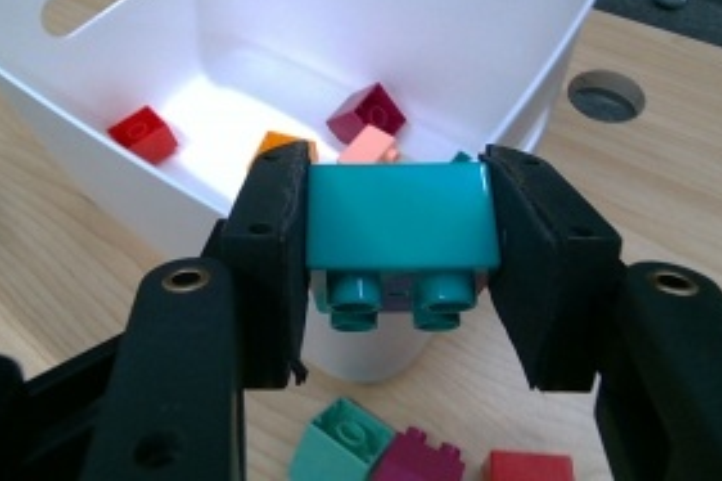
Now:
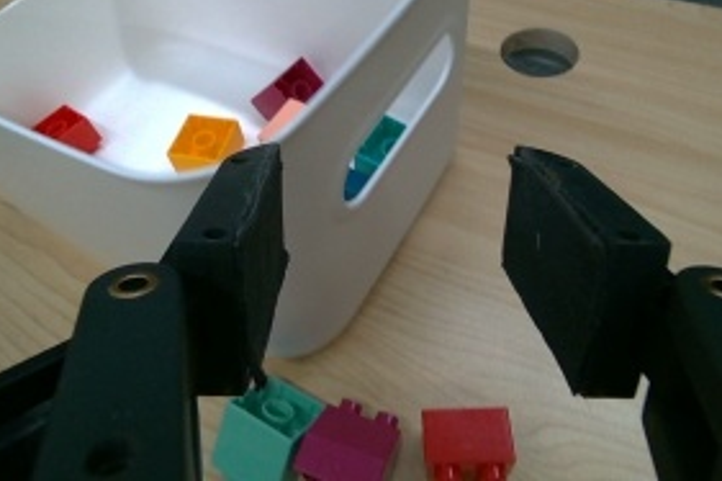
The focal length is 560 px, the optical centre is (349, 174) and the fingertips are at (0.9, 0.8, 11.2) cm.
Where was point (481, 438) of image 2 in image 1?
[545, 480]
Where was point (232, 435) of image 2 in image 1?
[309, 453]
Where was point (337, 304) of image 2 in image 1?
[409, 336]
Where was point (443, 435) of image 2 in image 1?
[509, 476]
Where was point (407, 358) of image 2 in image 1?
[468, 392]
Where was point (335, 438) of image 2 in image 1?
[403, 465]
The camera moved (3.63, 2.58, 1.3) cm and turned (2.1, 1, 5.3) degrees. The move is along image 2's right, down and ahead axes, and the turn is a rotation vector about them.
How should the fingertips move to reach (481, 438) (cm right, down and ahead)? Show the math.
In image 1: (545, 480)
Lens distortion: small
Corrected for the turn = (545, 480) rotated by (-2.1, -1, -5.3) degrees = (567, 486)
Shift in x = 567 − 481 = 86 px
Pixels from centre = 567 − 349 = 218 px
Depth = (focal length × move right − pixels from centre × move ahead) / shift = (560 × 3.63 − 218 × 1.3) / 86 = (2032.8 − 283.4) / 86 = 1749.4 / 86 = 20.3 cm
Right of the camera = (x − centre x) × depth / focal length = (481 − 349) × 20.3 / 560 = 4.8 cm
Down from the camera = (y − centre y) × depth / focal length = (438 − 174) × 20.3 / 560 = 9.6 cm
Offset = (right, down, depth) − fingertips = (4.8, 9.6, 20.3) − (0.9, 0.8, 11.2) = (3.9, 8.8, 9.1) cm
If I closed now, would that point be between the fingertips? no
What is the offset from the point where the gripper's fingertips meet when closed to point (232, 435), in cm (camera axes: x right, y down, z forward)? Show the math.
In image 1: (309, 453)
Lens distortion: small
Corrected for the turn = (309, 453) rotated by (-2.1, -1, -5.3) degrees = (326, 482)
Shift in x = 326 − 232 = 94 px
Pixels from centre = 326 − 349 = -23 px
Depth = (focal length × move right − pixels from centre × move ahead) / shift = (560 × 3.63 − (-23) × 1.3) / 94 = (2032.8 − (-29.9)) / 94 = 2062.7 / 94 = 21.9 cm
Right of the camera = (x − centre x) × depth / focal length = (232 − 349) × 21.9 / 560 = -4.6 cm
Down from the camera = (y − centre y) × depth / focal length = (435 − 174) × 21.9 / 560 = 10.2 cm
Offset = (right, down, depth) − fingertips = (-4.6, 10.2, 21.9) − (0.9, 0.8, 11.2) = (-5.5, 9.4, 10.7) cm
If I closed now, would that point be between the fingertips? no
